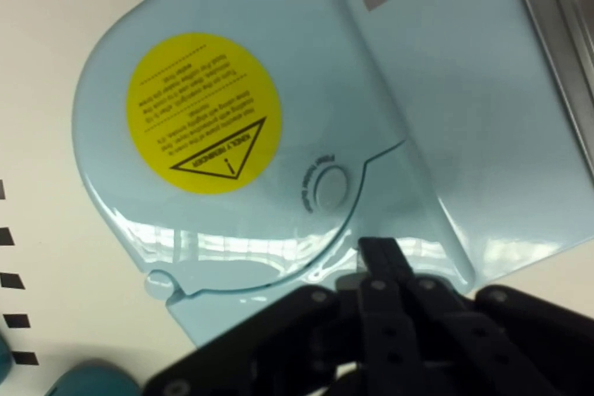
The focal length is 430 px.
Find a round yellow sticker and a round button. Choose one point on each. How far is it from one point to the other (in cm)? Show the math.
Round yellow sticker: at (204, 107), depth ~ 18.0 cm
Round button: at (331, 185), depth ~ 18.5 cm
Gap in the image plane ~ 6.3 cm
Depth gap = 18.5 - 18.0 = 0.5 cm
Total distance = sqrt(gap in the image plane**2 + depth gap**2) = sqrt(6.3**2 + 0.5**2) = 6.3 cm
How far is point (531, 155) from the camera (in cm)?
17.6
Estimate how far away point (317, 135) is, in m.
0.179
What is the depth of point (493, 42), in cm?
16.4
